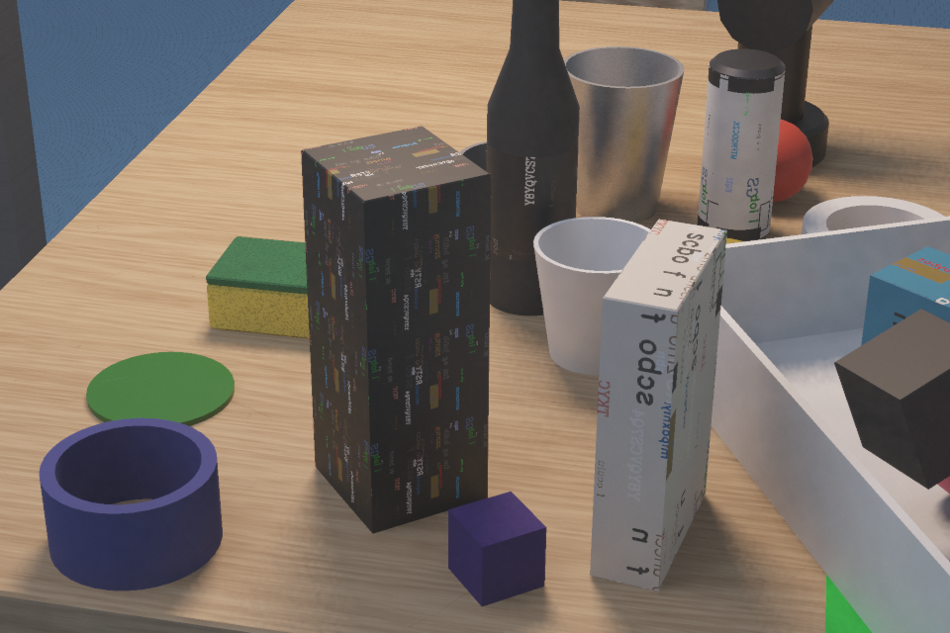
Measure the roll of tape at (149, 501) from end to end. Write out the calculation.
Actual size: about 9.0 cm
Endpoints: (44, 516), (219, 492)
Apparent size = sqrt((219 - 44)^2 + (516 - 492)^2) = 177 px
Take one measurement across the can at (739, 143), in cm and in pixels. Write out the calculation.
Actual size: about 5.1 cm
Endpoints: (704, 141), (777, 147)
Apparent size = sqrt((777 - 704)^2 + (147 - 141)^2) = 73 px
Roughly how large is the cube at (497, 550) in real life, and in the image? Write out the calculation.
Actual size: about 5.2 cm
Endpoints: (483, 500), (512, 597)
Apparent size = sqrt((512 - 483)^2 + (597 - 500)^2) = 101 px
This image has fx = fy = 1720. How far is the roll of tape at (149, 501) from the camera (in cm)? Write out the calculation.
Depth = focal length * actual size / apparent size = 1720 * 9.0 / 177 = 87.5 cm
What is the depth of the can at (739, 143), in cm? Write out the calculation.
Depth = focal length * actual size / apparent size = 1720 * 5.1 / 73 = 120.2 cm
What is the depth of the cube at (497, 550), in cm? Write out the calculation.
Depth = focal length * actual size / apparent size = 1720 * 5.2 / 101 = 88.6 cm
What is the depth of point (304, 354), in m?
1.106
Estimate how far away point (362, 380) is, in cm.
89.2
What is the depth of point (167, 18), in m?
3.788
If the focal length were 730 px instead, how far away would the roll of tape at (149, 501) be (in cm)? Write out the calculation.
Depth = focal length * actual size / apparent size = 730 * 9.0 / 177 = 37.1 cm
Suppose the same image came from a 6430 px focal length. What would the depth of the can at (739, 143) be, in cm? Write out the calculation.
Depth = focal length * actual size / apparent size = 6430 * 5.1 / 73 = 449.2 cm
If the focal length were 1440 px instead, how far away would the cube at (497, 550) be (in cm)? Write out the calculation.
Depth = focal length * actual size / apparent size = 1440 * 5.2 / 101 = 74.1 cm
